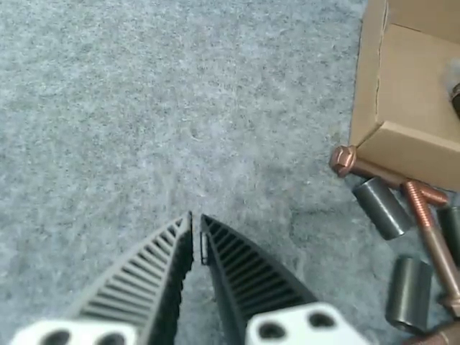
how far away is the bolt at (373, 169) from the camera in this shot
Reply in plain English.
0.198 m, roughly.
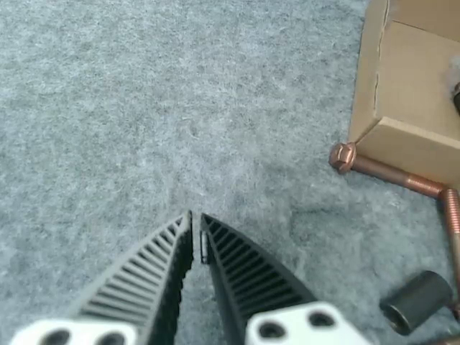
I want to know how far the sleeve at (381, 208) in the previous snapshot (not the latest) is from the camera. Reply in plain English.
I'd estimate 0.184 m.
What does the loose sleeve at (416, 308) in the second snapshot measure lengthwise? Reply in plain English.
Roughly 0.036 m.
